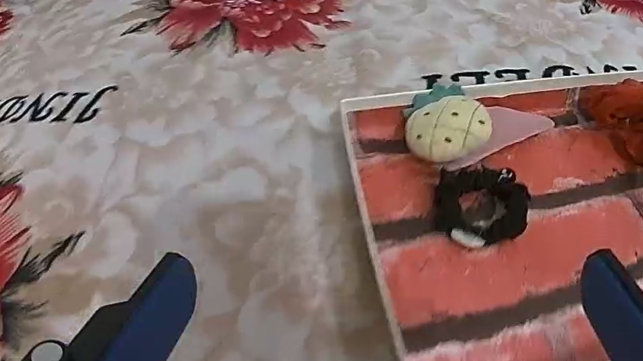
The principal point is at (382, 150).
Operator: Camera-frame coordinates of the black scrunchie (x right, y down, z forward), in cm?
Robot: (4.7, 4.0, 31.2)
